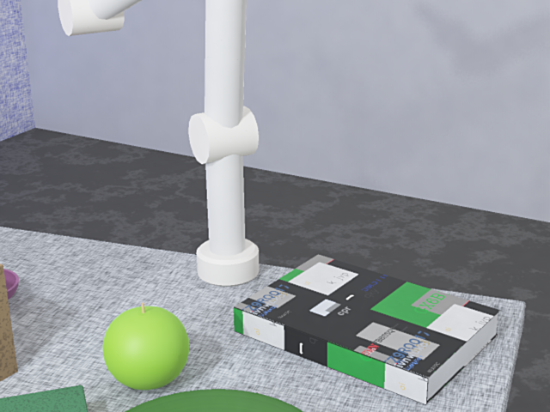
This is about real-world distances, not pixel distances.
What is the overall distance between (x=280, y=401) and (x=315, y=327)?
12.8cm

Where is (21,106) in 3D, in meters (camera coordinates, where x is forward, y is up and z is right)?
(4.421, 0.478, -1.213)

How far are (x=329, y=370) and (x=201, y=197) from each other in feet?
9.042

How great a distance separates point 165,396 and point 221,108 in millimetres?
335

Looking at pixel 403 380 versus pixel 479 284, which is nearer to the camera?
pixel 403 380

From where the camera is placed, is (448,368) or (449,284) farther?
(449,284)

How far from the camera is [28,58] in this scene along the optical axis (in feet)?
14.425

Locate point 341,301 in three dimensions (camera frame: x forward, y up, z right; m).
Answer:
(0.996, -0.103, 0.072)

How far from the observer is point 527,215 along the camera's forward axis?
3.422 m

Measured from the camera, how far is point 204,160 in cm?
104.4

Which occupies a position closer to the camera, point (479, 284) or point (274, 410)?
point (274, 410)

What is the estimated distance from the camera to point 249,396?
2.775 feet

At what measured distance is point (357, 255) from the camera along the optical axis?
315.2 centimetres

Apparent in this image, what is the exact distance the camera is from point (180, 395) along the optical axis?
84.8 centimetres

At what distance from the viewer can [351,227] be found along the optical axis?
11.041 feet

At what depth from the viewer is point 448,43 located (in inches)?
131.71

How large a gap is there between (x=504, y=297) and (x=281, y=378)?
207.4 centimetres
